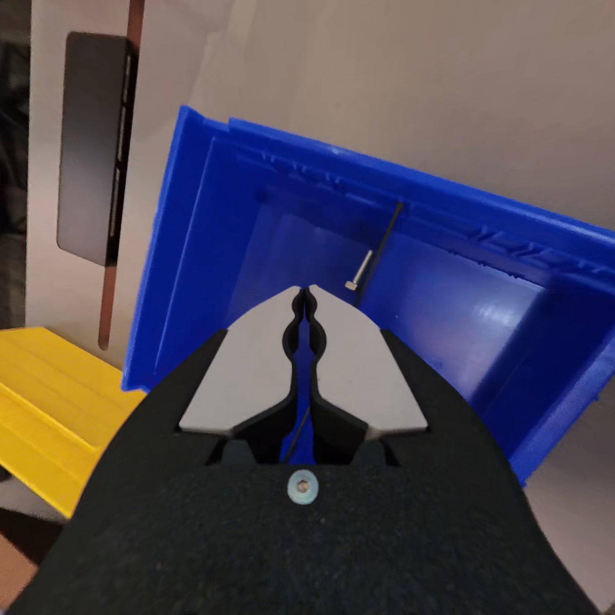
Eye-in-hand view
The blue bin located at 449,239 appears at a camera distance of 0.18 metres.
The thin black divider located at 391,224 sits 0.16 metres from the camera.
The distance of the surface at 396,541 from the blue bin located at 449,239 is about 0.18 metres.
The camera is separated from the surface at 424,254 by 0.22 metres.
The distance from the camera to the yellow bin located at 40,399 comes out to 0.26 metres.
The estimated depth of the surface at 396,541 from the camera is 0.04 metres.
